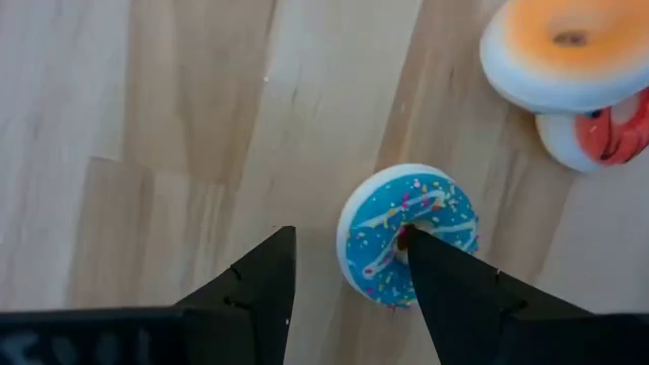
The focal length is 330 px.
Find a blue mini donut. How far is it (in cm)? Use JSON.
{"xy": [421, 219], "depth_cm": 10.8}
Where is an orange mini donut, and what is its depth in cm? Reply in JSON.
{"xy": [568, 46], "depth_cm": 9.9}
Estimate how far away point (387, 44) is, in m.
0.112
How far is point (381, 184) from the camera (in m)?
0.106
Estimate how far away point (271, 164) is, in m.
0.110
